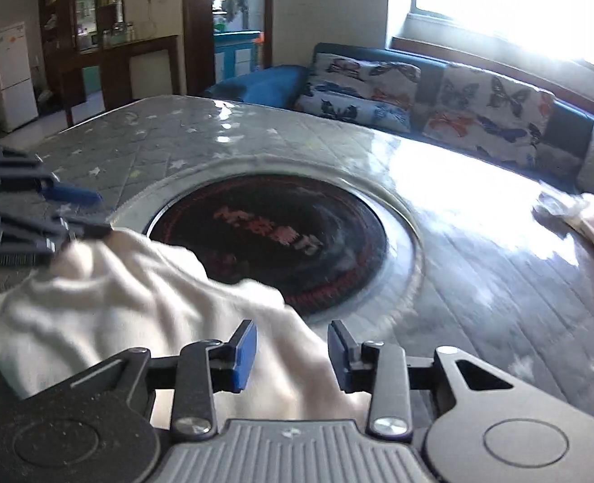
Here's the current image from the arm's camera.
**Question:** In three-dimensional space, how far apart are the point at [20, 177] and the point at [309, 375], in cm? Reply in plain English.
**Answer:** About 25.6 cm.

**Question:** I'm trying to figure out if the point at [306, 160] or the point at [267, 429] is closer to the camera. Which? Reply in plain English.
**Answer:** That would be the point at [267, 429].

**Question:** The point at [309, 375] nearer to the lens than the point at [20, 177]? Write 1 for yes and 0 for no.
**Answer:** 1

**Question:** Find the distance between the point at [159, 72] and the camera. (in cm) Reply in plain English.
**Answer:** About 252.5 cm.

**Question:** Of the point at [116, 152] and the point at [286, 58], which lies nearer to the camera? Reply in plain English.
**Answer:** That's the point at [116, 152].

